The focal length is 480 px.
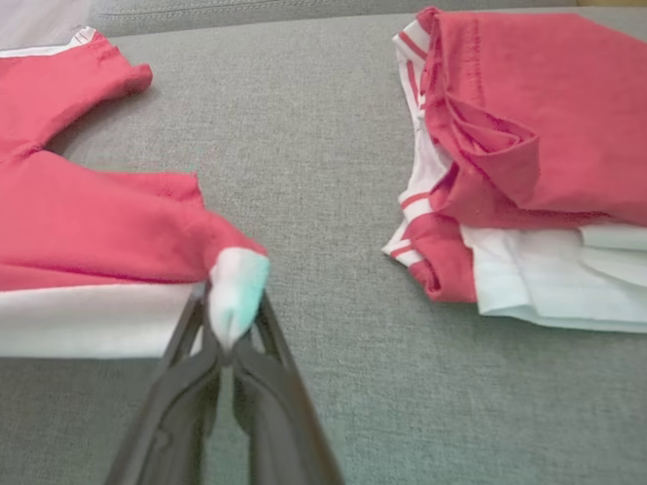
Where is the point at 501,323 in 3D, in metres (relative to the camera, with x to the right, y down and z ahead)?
(0.064, 0.030, 0.193)

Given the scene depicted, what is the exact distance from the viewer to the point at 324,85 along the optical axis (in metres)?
0.299

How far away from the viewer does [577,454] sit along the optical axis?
0.166 metres

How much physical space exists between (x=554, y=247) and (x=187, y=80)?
231 millimetres

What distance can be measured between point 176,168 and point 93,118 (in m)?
0.082

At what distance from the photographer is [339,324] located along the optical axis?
0.189 meters

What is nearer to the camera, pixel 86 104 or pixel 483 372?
pixel 483 372

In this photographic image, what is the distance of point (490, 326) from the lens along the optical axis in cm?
19.2

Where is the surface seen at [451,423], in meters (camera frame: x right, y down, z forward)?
(0.042, 0.060, 0.169)

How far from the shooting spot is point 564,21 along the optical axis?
245 millimetres

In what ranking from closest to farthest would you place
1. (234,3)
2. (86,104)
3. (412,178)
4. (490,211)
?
1. (490,211)
2. (412,178)
3. (86,104)
4. (234,3)

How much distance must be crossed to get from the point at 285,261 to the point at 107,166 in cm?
11.8

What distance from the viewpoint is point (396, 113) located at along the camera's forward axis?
0.277 m

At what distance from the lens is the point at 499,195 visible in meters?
0.198

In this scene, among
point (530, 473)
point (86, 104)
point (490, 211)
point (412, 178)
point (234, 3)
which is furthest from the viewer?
point (234, 3)

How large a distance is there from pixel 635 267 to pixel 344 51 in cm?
21.9

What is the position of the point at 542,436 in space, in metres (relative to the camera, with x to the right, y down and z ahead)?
(0.069, 0.063, 0.169)

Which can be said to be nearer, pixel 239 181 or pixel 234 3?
pixel 239 181

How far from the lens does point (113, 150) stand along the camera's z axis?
25.4 cm

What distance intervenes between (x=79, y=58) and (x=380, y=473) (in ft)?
1.045

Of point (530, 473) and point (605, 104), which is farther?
point (605, 104)

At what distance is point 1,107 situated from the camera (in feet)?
0.868

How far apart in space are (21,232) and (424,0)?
0.475 metres
